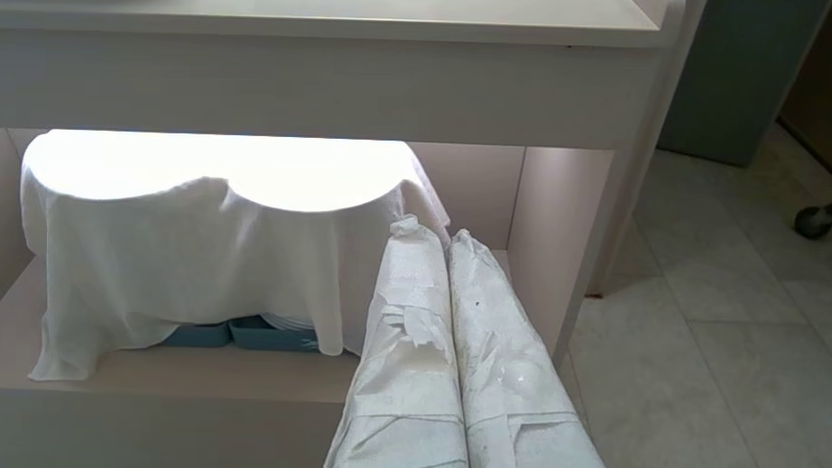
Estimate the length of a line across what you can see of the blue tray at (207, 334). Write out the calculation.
Real size ~ 8.4 cm
Endpoints: (172, 334), (230, 334)
Size in pixels = 230 - 172 = 58 px
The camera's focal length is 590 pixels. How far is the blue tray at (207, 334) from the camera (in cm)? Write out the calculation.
Depth = focal length * real size / size in pixels = 590 * 8.4 / 58 = 85.4 cm
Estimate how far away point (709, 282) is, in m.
1.601
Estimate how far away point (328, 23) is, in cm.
46.6
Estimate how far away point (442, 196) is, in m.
1.015
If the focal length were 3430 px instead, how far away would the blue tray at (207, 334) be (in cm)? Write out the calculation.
Depth = focal length * real size / size in pixels = 3430 * 8.4 / 58 = 496.8 cm
